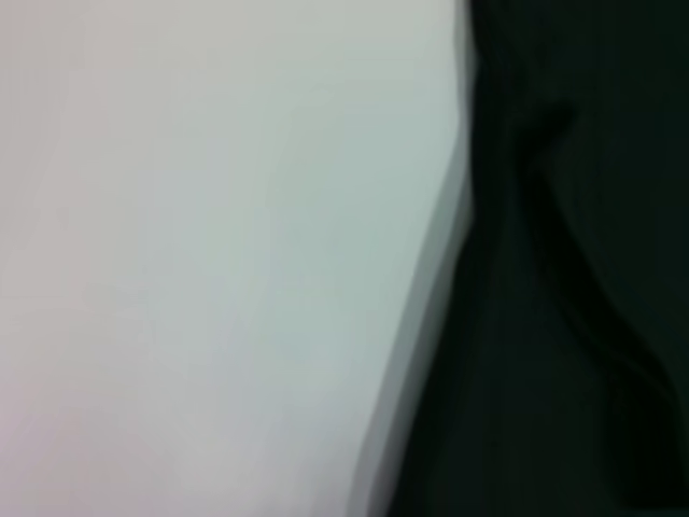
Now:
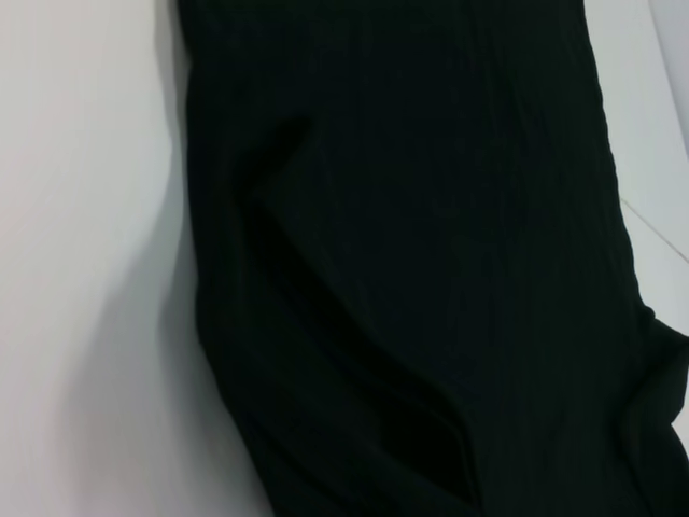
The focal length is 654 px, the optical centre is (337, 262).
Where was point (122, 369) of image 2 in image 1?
[422, 287]
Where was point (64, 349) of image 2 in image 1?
[389, 262]
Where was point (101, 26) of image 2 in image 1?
[423, 18]
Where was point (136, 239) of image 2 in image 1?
[435, 189]
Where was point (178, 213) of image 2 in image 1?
[462, 174]
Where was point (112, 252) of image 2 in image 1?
[420, 196]
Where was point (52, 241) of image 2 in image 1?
[386, 181]
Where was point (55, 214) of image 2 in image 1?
[389, 161]
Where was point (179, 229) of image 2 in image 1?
[462, 187]
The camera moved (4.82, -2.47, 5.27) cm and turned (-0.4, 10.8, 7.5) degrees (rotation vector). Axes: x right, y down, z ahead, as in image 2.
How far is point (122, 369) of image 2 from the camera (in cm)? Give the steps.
Match in image 1: (422, 287)
Lens distortion: small
Corrected for the turn = (422, 287) rotated by (0.4, -10.8, -7.5) degrees = (301, 279)
Parallax in x = 301 - 122 = 179 px
Pixels from centre = 301 - 337 = -36 px
Depth = (focal length * move right - pixels from centre * move ahead) / parallax = (654 * 4.82 - (-36) * 5.27) / 179 = (3152.28 - (-189.72)) / 179 = 3342 / 179 = 18.7 cm
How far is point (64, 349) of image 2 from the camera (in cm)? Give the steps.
Match in image 1: (389, 262)
Lens distortion: small
Corrected for the turn = (389, 262) rotated by (0.4, -10.8, -7.5) degrees = (265, 259)
Parallax in x = 265 - 64 = 201 px
Pixels from centre = 265 - 337 = -72 px
Depth = (focal length * move right - pixels from centre * move ahead) / parallax = (654 * 4.82 - (-72) * 5.27) / 201 = (3152.28 - (-379.44)) / 201 = 3531.72 / 201 = 17.6 cm
